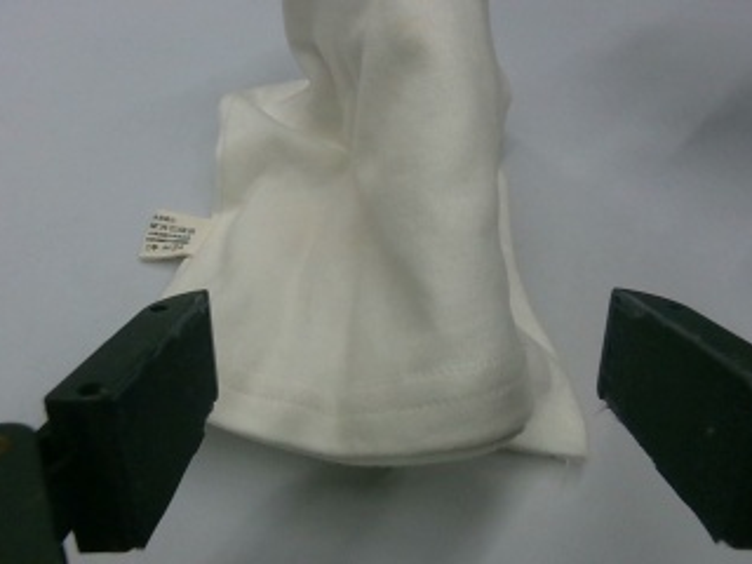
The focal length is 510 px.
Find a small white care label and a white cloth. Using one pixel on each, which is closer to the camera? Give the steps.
Small white care label: pixel (177, 233), depth ≈ 19.2 cm
White cloth: pixel (388, 367), depth ≈ 12.3 cm
Compare the depths: 12.3 < 19.2
Answer: white cloth
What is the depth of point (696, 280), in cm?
19.5
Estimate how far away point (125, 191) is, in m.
0.20
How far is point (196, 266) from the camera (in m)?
0.18
